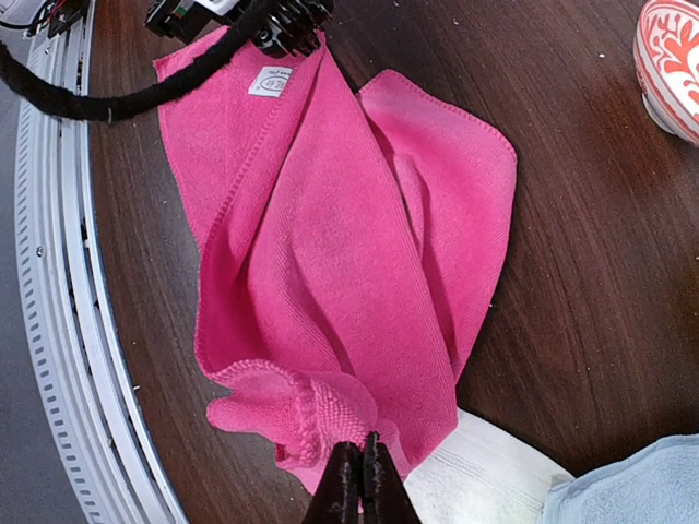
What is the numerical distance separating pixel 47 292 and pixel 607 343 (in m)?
0.429

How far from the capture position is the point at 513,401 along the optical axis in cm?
18.8

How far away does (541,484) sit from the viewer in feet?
0.559

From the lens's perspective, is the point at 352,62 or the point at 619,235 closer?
the point at 619,235

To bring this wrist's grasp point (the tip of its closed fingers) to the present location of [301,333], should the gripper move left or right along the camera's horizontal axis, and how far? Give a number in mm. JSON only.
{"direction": "left", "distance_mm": 28}

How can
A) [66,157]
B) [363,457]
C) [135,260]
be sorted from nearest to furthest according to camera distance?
[363,457]
[135,260]
[66,157]

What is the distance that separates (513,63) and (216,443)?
32.3 centimetres

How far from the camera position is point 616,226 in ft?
0.621

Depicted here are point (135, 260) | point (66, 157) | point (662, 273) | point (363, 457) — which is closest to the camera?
point (363, 457)

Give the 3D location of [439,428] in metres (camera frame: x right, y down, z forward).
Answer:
(0.043, 0.085, 0.170)

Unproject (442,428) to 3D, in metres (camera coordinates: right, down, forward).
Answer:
(0.044, 0.085, 0.170)

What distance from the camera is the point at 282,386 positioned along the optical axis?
12.7cm

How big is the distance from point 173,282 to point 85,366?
120 millimetres

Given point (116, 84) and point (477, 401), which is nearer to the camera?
point (477, 401)

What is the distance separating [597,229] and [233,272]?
0.712ft

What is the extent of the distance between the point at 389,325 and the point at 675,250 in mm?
197

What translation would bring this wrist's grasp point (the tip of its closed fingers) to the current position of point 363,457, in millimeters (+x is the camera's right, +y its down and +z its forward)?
(0, -5, -9)

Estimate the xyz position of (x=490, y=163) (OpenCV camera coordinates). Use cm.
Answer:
(7.4, -5.2, 18.8)

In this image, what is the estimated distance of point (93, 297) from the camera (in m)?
0.245

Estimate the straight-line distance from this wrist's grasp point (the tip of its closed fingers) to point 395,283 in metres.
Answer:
0.104

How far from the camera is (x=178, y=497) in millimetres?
212

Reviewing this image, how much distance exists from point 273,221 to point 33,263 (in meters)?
0.264

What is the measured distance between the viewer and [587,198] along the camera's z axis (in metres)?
0.195

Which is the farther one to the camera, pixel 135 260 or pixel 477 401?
pixel 135 260

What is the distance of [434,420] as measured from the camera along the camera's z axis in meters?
0.169

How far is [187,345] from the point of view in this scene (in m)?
0.223

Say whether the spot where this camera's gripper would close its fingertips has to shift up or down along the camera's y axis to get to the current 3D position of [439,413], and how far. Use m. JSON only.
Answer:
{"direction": "down", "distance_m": 0.022}
